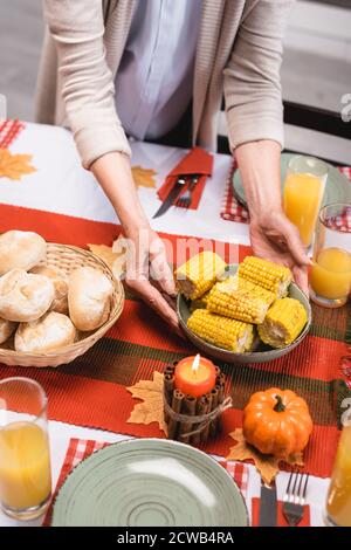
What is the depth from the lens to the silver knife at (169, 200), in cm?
177.3
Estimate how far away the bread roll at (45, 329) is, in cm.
118.9
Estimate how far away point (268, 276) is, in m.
1.347
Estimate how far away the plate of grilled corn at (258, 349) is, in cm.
128.4
